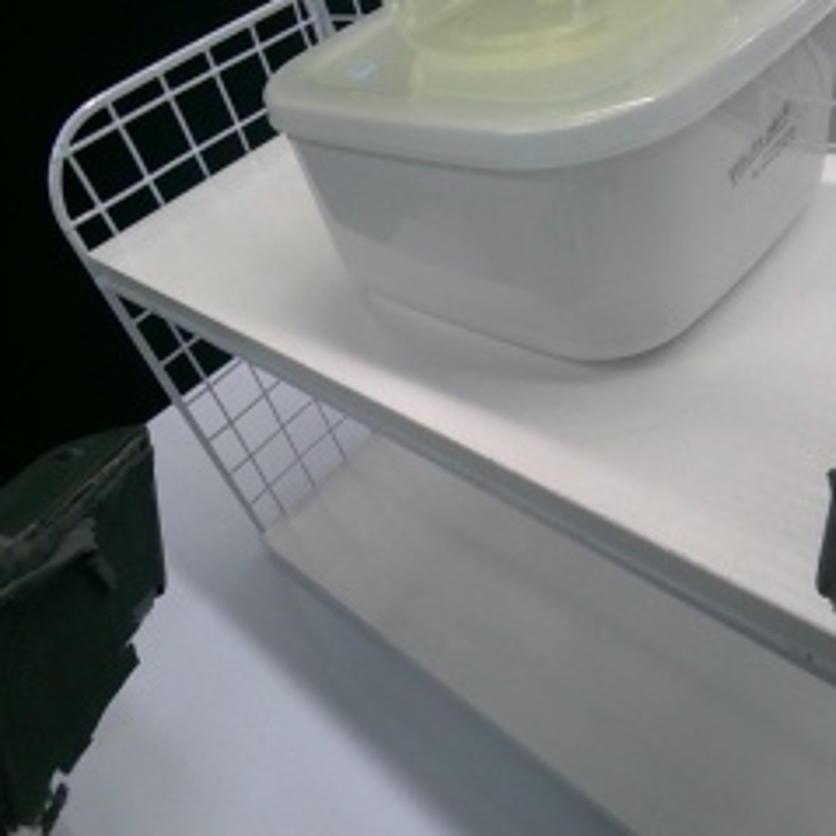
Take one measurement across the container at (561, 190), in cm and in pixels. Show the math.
True size ≈ 12.7 cm
Opposite edges: (309, 178), (816, 178)
Size in the image = 816 - 309 = 507 px
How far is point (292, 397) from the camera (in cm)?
54.1
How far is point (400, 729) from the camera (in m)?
0.345
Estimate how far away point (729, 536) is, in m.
0.138
